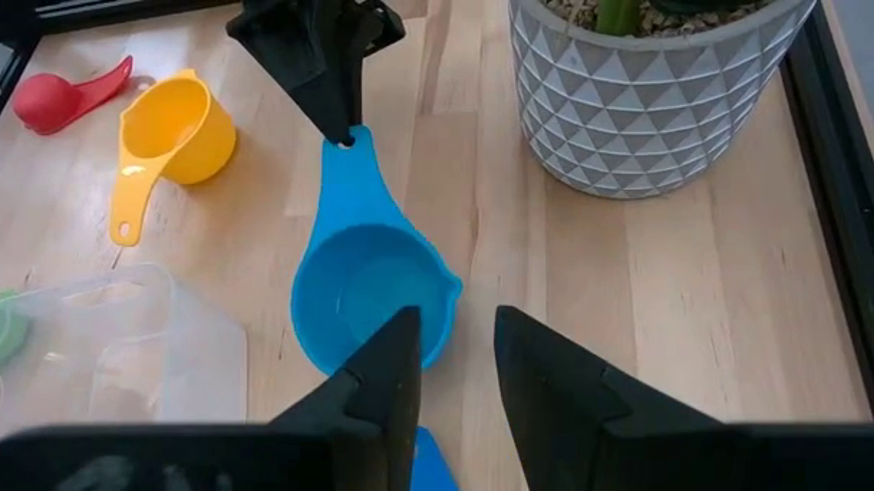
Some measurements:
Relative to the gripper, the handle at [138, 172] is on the left.
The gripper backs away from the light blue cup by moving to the right.
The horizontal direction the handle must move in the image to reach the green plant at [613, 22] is right.
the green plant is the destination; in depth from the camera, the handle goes closer
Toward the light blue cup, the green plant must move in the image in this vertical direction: down.
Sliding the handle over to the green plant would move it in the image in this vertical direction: up.
